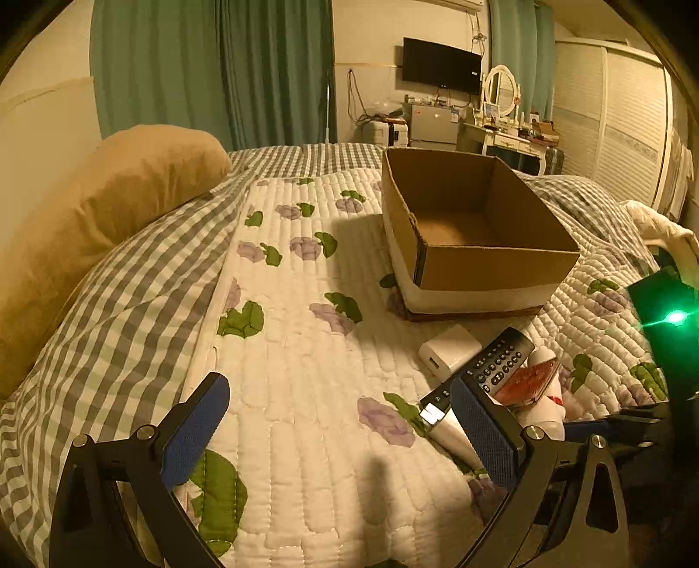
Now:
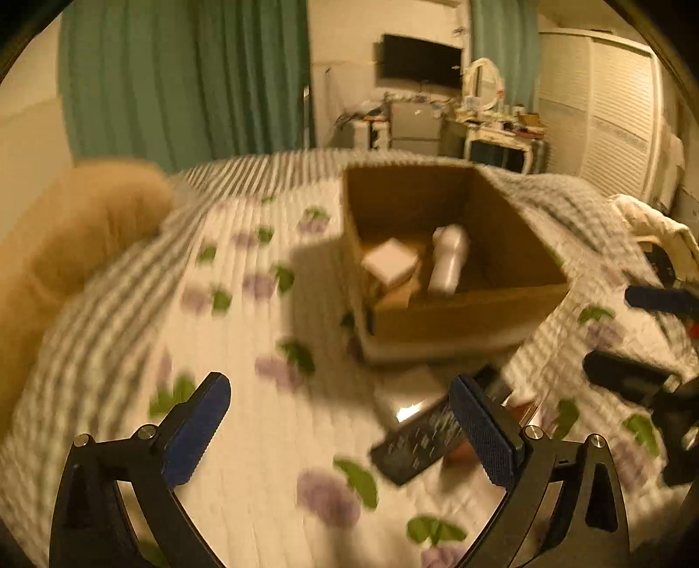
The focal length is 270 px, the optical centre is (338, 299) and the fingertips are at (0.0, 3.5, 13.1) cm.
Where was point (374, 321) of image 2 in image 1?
[423, 263]
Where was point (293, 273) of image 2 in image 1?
[335, 241]
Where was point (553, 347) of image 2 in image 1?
[566, 316]
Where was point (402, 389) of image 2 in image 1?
[440, 340]
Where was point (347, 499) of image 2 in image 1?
[402, 424]
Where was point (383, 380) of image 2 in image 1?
[423, 332]
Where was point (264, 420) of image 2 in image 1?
[321, 353]
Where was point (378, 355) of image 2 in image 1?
[419, 304]
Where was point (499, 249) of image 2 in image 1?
[518, 226]
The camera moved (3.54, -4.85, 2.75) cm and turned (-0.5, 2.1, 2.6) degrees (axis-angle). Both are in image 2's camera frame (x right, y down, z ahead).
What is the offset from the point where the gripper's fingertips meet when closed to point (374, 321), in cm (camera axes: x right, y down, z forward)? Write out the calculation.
Same point in image 1: (423, 263)
Lens distortion: small
Without the rotation = (423, 263) rotated by (0.5, -2.1, -2.6) degrees = (411, 257)
Shift in y = 257 - 321 = -64 px
Pixels from centre = 257 - 299 = -42 px
Depth = (focal length * move down - pixels from centre * move ahead) / shift = (270 * (-4.85) - (-42) * 2.75) / (-64) = (-1309.5 - (-115.5)) / (-64) = -1194 / (-64) = 18.7 cm
Right of the camera = (x - centre x) * depth / focal length = (374 - 338) * 18.7 / 270 = 2.5 cm
Down from the camera = (y - centre y) * depth / focal length = (321 - 299) * 18.7 / 270 = 1.5 cm
Offset = (right, down, depth) - fingertips = (2.5, 1.5, 18.7) - (0.0, 3.5, 13.1) = (2.5, -2.0, 5.6) cm
Would closing now pinch that exact spot? no
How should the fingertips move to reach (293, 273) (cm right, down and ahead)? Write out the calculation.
Same point in image 1: (335, 241)
Lens distortion: small
Without the rotation = (335, 241) rotated by (0.5, -2.1, -2.6) degrees = (322, 239)
Shift in y = 239 - 273 = -34 px
Pixels from centre = 239 - 299 = -60 px
Depth = (focal length * move down - pixels from centre * move ahead) / shift = (270 * (-4.85) - (-60) * 2.75) / (-34) = (-1309.5 - (-165)) / (-34) = -1144.5 / (-34) = 33.7 cm
Right of the camera = (x - centre x) * depth / focal length = (293 - 338) * 33.7 / 270 = -5.6 cm
Down from the camera = (y - centre y) * depth / focal length = (273 - 299) * 33.7 / 270 = -3.2 cm
Offset = (right, down, depth) - fingertips = (-5.6, -3.2, 33.7) - (0.0, 3.5, 13.1) = (-5.6, -6.7, 20.6) cm
Would closing now pinch that exact spot? no
